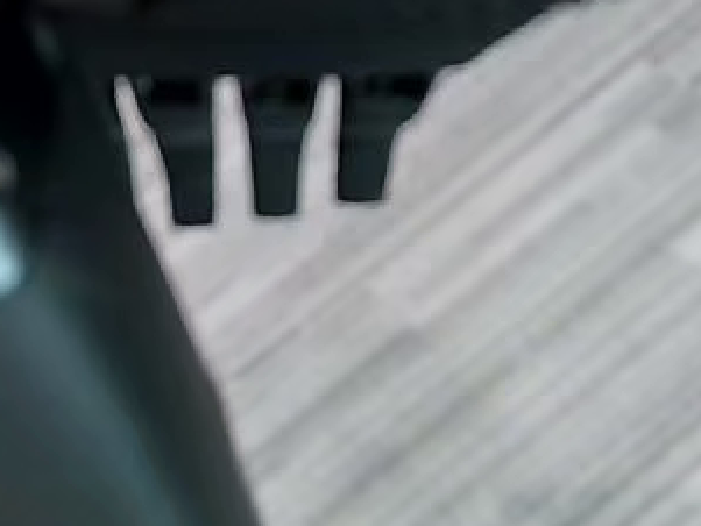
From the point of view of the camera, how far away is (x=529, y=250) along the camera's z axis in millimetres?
731

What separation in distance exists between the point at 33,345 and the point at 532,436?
0.64 meters

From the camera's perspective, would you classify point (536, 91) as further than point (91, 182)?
Yes

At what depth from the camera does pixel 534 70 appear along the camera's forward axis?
2.709 ft

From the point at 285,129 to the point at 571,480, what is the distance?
594 mm

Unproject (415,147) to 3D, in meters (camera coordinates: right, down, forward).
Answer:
(0.075, -0.136, 0.830)

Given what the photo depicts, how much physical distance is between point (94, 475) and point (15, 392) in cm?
1.4

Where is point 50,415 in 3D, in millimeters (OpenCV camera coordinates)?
(-28, 14, 64)

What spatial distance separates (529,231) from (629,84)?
200mm

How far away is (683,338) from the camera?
0.65m

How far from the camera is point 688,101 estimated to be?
75.0cm

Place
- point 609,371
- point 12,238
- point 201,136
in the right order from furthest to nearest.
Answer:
point 609,371 → point 201,136 → point 12,238

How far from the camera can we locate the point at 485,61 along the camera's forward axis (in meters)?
0.85

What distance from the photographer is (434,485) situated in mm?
657

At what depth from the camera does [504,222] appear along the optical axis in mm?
754

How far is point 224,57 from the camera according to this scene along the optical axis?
0.225 ft

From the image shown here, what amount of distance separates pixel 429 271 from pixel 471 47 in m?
0.69

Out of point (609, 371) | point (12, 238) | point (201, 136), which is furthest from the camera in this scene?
point (609, 371)

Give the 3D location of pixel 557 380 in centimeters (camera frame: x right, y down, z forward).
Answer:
(18.6, 10.6, 66.7)

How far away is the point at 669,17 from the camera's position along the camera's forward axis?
0.80 meters

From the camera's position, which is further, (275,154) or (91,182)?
(275,154)

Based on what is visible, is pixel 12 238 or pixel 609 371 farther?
pixel 609 371

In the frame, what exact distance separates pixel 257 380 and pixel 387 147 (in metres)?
0.67
